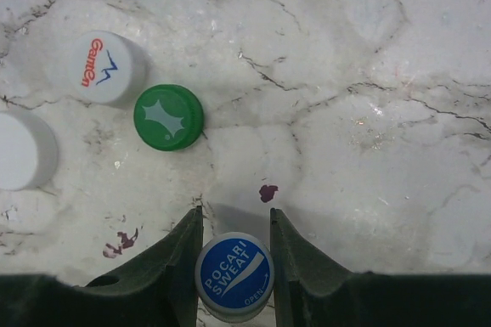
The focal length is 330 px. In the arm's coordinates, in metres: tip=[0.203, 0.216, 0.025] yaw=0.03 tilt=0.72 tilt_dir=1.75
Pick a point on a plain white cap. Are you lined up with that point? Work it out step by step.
Plain white cap: at (13, 149)
Going straight down, the gripper lands at: (240, 218)
Gap right in the picture ≈ -0.111 m
Gap up in the picture ≈ 0.032 m
Picture right, in the arm's axes = (cos(yaw), sin(yaw)) = (cos(0.03), sin(0.03)) = (1.000, 0.030)
Picture up, in the arm's axes = (-sin(yaw), cos(yaw)) = (-0.030, 1.000)
Move = gap right * picture right + gap up * picture up = -0.111 * (1.000, 0.030) + 0.032 * (-0.030, 1.000) = (-0.112, 0.029) m
Goal = tip + move = (0.203, 0.216) + (-0.112, 0.029) = (0.091, 0.245) m
Length of the move = sqrt((-0.112)^2 + 0.029^2) = 0.116 m
Lined up (within 0.02 m)? 0.116 >= 0.02, so no
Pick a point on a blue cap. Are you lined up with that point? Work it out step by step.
Blue cap: at (234, 276)
Going straight down, the gripper lands at: (240, 218)
Gap right in the picture ≈ 0.005 m
Gap up in the picture ≈ -0.009 m
Picture right, in the arm's axes = (cos(yaw), sin(yaw)) = (cos(0.03), sin(0.03)) = (1.000, 0.030)
Picture up, in the arm's axes = (-sin(yaw), cos(yaw)) = (-0.030, 1.000)
Move = gap right * picture right + gap up * picture up = 0.005 * (1.000, 0.030) + (-0.009) * (-0.030, 1.000) = (0.005, -0.009) m
Goal = tip + move = (0.203, 0.216) + (0.005, -0.009) = (0.208, 0.207) m
Length of the move = sqrt(0.005^2 + (-0.009)^2) = 0.010 m
Lined up (within 0.02 m)? 0.010 < 0.02, so yes
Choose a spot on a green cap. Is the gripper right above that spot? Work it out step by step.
Green cap: at (168, 117)
Going straight down, the gripper lands at: (240, 218)
Gap right in the picture ≈ -0.030 m
Gap up in the picture ≈ 0.046 m
Picture right, in the arm's axes = (cos(yaw), sin(yaw)) = (cos(0.03), sin(0.03)) = (1.000, 0.030)
Picture up, in the arm's axes = (-sin(yaw), cos(yaw)) = (-0.030, 1.000)
Move = gap right * picture right + gap up * picture up = -0.030 * (1.000, 0.030) + 0.046 * (-0.030, 1.000) = (-0.031, 0.045) m
Goal = tip + move = (0.203, 0.216) + (-0.031, 0.045) = (0.172, 0.261) m
Length of the move = sqrt((-0.031)^2 + 0.045^2) = 0.055 m
Lined up (within 0.02 m)? 0.055 >= 0.02, so no
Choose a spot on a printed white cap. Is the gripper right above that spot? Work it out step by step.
Printed white cap: at (102, 68)
Going straight down, the gripper lands at: (240, 218)
Gap right in the picture ≈ -0.058 m
Gap up in the picture ≈ 0.068 m
Picture right, in the arm's axes = (cos(yaw), sin(yaw)) = (cos(0.03), sin(0.03)) = (1.000, 0.030)
Picture up, in the arm's axes = (-sin(yaw), cos(yaw)) = (-0.030, 1.000)
Move = gap right * picture right + gap up * picture up = -0.058 * (1.000, 0.030) + 0.068 * (-0.030, 1.000) = (-0.060, 0.066) m
Goal = tip + move = (0.203, 0.216) + (-0.060, 0.066) = (0.143, 0.282) m
Length of the move = sqrt((-0.060)^2 + 0.066^2) = 0.089 m
Lined up (within 0.02 m)? 0.089 >= 0.02, so no
